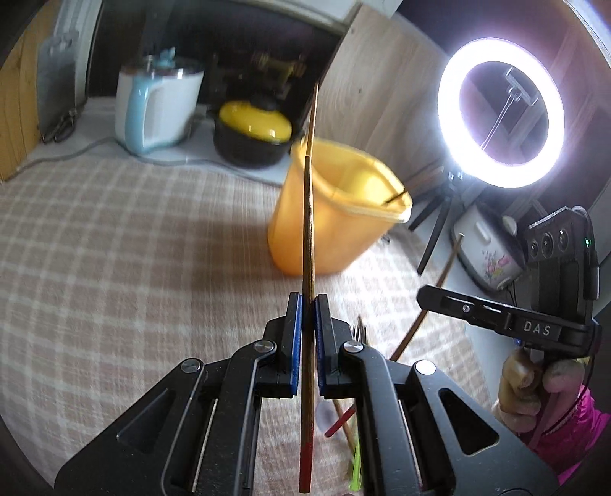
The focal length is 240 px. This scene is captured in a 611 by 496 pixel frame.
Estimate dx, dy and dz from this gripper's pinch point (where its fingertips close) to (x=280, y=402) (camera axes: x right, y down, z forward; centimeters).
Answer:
(-2.5, 12.4, 6.2)

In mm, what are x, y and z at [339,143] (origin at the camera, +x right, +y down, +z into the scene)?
(78, -237, 530)

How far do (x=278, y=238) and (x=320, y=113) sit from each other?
0.341 m

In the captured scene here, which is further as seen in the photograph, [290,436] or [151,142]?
[151,142]

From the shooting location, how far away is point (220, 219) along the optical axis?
311 millimetres

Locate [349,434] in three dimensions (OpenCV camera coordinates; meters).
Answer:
(0.046, 0.204, 0.185)

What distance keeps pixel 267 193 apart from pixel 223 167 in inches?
3.75

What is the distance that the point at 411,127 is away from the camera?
535 mm

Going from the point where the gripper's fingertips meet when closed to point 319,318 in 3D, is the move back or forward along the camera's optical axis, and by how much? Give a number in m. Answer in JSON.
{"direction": "back", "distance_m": 0.033}

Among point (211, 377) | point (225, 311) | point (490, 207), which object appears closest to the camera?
point (211, 377)

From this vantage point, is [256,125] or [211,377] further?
[256,125]

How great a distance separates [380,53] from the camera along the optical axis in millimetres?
378

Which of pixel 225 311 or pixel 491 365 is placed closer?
pixel 225 311

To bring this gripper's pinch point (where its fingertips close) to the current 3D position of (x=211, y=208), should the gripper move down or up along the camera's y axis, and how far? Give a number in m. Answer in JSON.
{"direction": "up", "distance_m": 0.082}

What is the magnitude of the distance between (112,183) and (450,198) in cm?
56.9

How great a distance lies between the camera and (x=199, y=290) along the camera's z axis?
234 mm

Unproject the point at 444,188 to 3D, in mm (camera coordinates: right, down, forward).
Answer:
(251, -97, 369)

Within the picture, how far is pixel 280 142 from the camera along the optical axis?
384 mm

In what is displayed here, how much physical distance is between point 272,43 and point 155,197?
1.433ft

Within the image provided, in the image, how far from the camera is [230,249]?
0.288m

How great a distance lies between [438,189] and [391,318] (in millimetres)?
249

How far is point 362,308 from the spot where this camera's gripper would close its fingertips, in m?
0.210

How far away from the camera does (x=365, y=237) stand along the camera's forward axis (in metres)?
0.262

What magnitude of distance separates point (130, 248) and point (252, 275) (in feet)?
0.516

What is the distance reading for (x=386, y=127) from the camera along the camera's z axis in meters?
0.524

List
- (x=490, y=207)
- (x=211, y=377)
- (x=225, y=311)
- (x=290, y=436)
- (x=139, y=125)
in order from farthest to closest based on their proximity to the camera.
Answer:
(x=490, y=207)
(x=139, y=125)
(x=225, y=311)
(x=290, y=436)
(x=211, y=377)

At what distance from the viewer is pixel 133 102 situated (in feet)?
0.743
